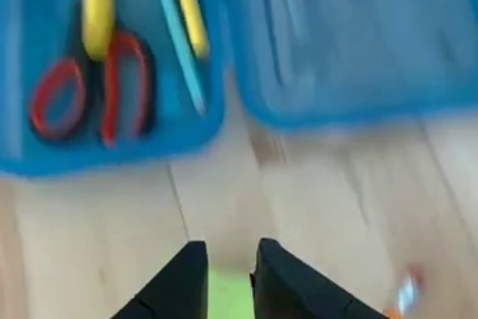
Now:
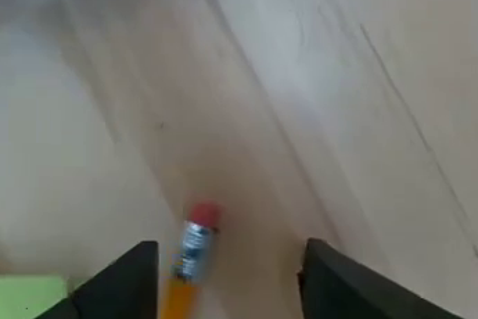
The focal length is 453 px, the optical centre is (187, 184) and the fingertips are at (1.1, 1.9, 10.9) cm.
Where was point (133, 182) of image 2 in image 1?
[373, 251]
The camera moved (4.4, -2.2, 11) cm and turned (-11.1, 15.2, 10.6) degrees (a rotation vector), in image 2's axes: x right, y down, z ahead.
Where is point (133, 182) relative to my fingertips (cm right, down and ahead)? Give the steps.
In image 1: (373, 251)
Lens distortion: small
With the camera's turn undone = (373, 251) rotated by (11.1, -15.2, -10.6) degrees = (244, 139)
Shift in x = 244 - 133 = 111 px
Pixels from centre = 244 - 187 = 57 px
Depth = (focal length * move right - pixels from centre * move ahead) / shift = (453 * 4.4 - 57 * 11) / 111 = (1993.2 - 627) / 111 = 1366.2 / 111 = 12.3 cm
Right of the camera = (x - centre x) * depth / focal length = (133 - 187) * 12.3 / 453 = -1.5 cm
Down from the camera = (y - centre y) * depth / focal length = (182 - 184) * 12.3 / 453 = -0.1 cm
Offset = (right, down, depth) - fingertips = (-1.5, -0.1, 12.3) - (1.1, 1.9, 10.9) = (-2.6, -2.0, 1.4) cm
Between the fingers? no
